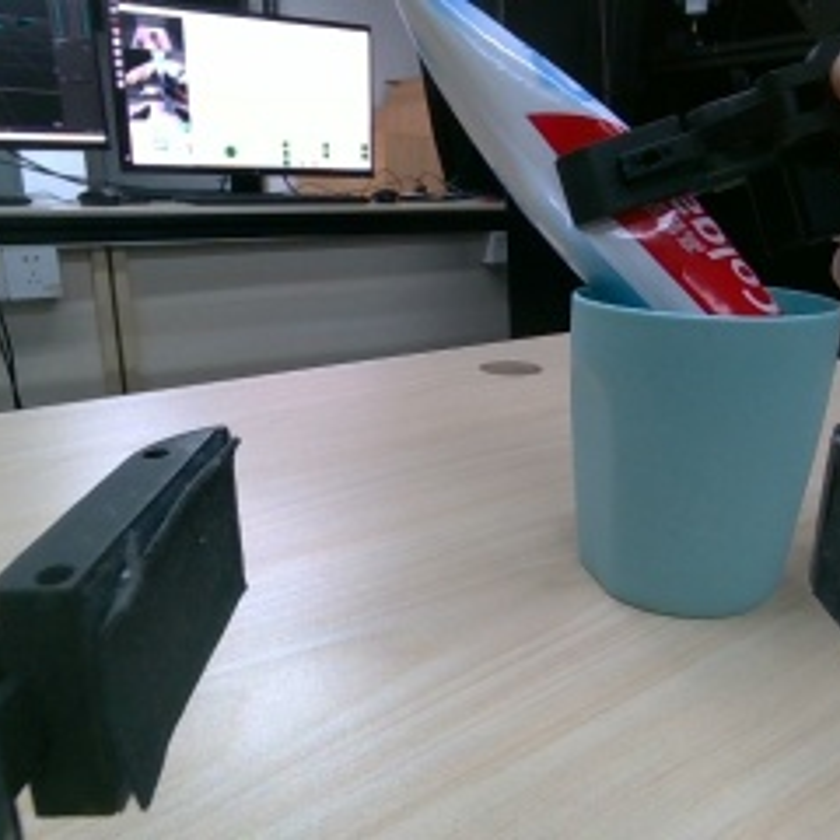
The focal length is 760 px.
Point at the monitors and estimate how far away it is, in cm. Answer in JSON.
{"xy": [239, 85], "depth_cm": 167.7}
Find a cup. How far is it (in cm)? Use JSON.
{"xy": [691, 460], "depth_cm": 22.9}
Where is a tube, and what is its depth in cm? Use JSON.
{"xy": [663, 246], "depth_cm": 24.4}
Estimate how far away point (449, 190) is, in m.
2.185
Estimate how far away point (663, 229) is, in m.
0.245
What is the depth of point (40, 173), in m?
1.644
